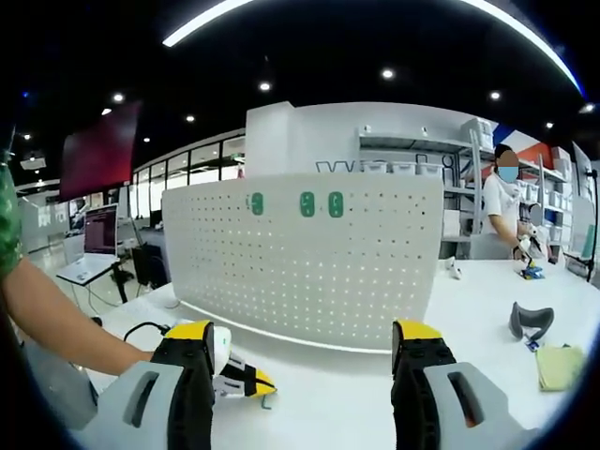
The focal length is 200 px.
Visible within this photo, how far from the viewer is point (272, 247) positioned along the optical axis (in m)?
0.39

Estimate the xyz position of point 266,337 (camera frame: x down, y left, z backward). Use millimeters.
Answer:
(257, 88, -429)

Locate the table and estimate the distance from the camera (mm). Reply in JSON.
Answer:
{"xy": [347, 394], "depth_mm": 257}

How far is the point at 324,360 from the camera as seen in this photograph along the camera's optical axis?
0.35 metres

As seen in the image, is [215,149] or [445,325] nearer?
[445,325]

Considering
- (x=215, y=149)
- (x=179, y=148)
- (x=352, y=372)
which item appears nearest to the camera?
(x=352, y=372)

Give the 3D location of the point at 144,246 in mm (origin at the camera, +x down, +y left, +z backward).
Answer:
(191, 2171, -2086)

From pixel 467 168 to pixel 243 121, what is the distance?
4074 mm

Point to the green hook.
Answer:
[263, 403]

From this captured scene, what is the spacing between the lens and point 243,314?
45.6cm

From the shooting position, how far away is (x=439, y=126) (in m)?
2.07

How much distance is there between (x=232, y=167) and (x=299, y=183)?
382.2 cm

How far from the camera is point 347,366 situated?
0.33 meters

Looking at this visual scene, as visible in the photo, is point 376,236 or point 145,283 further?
point 145,283

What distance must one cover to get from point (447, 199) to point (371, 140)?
1.37 m

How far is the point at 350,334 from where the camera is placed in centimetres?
37.3

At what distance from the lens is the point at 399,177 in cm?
29.6

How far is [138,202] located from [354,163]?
677.6 centimetres

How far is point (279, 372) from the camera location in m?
0.32
